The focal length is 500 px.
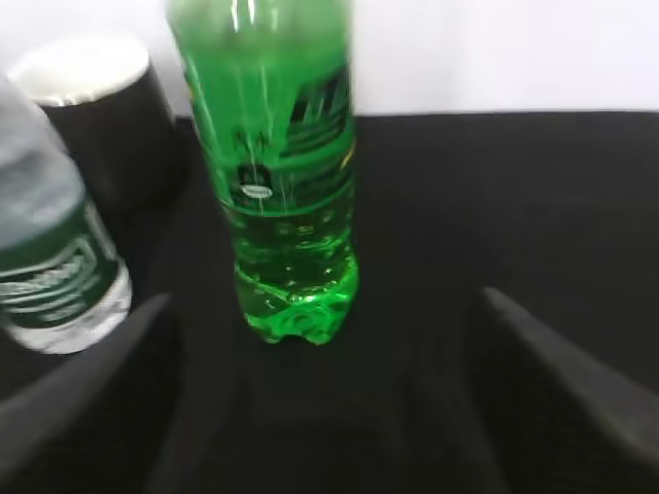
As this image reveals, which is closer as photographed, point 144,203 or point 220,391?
point 220,391

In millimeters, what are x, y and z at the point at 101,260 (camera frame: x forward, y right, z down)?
(212, -96, 14)

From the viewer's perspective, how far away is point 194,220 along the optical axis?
0.945 feet

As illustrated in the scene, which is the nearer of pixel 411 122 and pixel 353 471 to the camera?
pixel 353 471

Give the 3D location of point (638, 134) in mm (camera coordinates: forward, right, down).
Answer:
(328, 198, -61)

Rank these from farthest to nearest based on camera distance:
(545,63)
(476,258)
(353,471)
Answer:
(545,63)
(476,258)
(353,471)

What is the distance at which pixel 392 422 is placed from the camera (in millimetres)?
200

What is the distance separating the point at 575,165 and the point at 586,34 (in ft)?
0.293

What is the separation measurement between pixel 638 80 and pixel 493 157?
0.393ft

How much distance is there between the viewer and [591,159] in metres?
0.312

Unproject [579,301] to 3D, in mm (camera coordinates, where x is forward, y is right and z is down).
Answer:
(237, 115, 34)

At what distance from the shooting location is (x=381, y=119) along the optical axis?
35.9 centimetres

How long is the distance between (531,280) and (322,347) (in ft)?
0.352

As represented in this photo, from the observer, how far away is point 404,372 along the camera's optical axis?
0.705 feet

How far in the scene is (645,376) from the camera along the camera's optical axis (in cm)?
21.0

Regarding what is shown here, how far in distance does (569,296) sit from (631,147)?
137mm

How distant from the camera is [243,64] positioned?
123 mm

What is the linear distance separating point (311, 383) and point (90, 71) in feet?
0.721

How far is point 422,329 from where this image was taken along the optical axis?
0.230 metres

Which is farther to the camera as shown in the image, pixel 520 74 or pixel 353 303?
pixel 520 74

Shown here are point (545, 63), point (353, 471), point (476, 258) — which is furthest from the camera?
point (545, 63)

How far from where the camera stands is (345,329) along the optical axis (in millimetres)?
232

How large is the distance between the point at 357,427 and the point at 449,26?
0.254 meters
